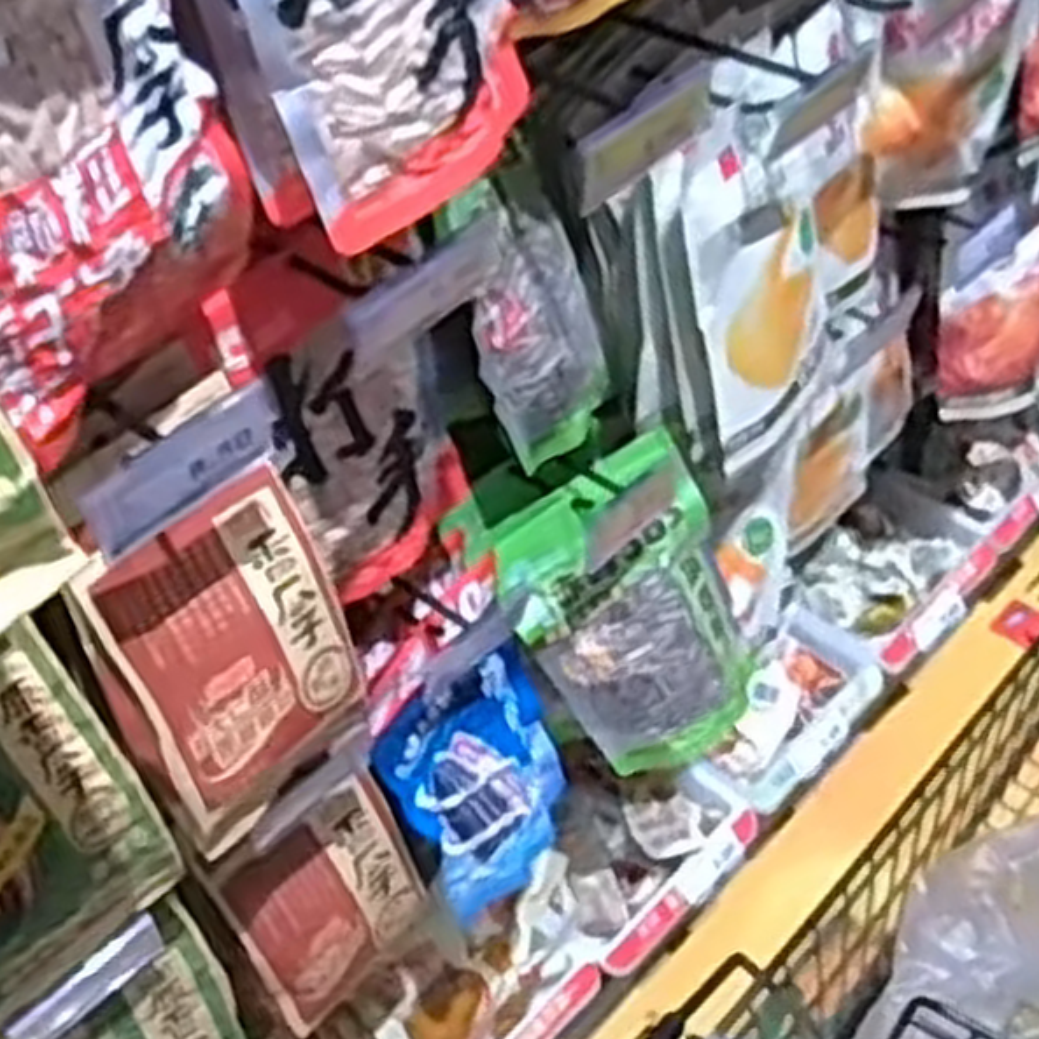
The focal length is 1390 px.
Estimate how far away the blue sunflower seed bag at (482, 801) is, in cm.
106.8
